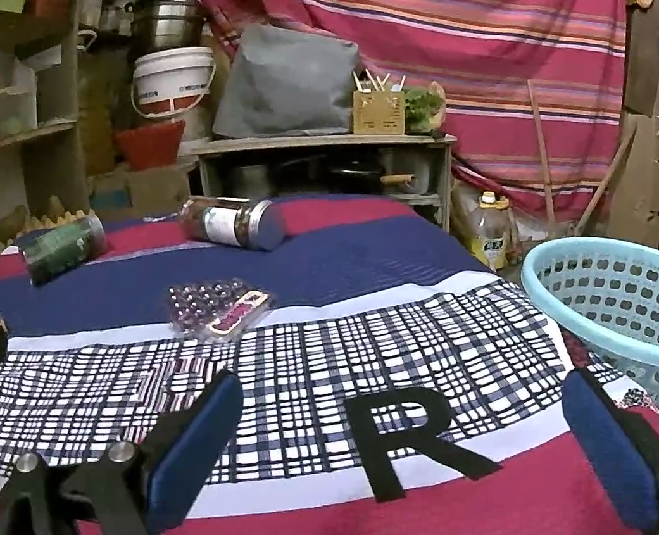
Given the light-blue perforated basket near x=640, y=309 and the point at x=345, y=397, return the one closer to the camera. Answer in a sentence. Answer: In this photo, of the light-blue perforated basket near x=640, y=309 and the point at x=345, y=397, the one closer to the camera is the point at x=345, y=397.
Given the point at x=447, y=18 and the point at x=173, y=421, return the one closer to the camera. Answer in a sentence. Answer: In this photo, of the point at x=447, y=18 and the point at x=173, y=421, the one closer to the camera is the point at x=173, y=421.
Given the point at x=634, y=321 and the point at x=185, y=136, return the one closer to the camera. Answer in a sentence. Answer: In this photo, of the point at x=634, y=321 and the point at x=185, y=136, the one closer to the camera is the point at x=634, y=321.
